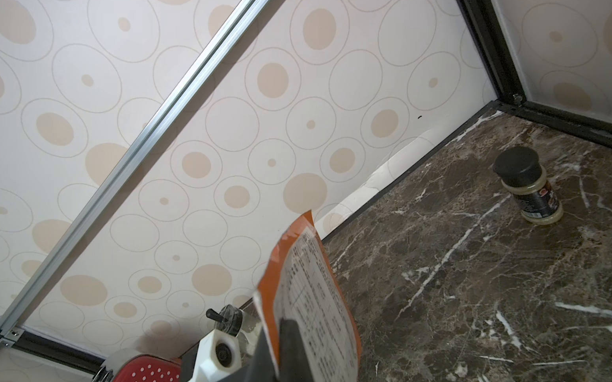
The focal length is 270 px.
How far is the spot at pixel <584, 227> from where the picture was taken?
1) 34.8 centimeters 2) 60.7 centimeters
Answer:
1
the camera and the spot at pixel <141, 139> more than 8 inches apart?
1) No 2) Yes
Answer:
2
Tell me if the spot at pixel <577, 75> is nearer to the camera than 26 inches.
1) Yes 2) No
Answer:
1
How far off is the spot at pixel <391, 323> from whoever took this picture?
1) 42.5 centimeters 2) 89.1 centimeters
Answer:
1
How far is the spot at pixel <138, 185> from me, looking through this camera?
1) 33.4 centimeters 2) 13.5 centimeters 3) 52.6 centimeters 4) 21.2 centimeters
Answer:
3
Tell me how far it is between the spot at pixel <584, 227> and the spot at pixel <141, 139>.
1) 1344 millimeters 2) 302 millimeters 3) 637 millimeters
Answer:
3
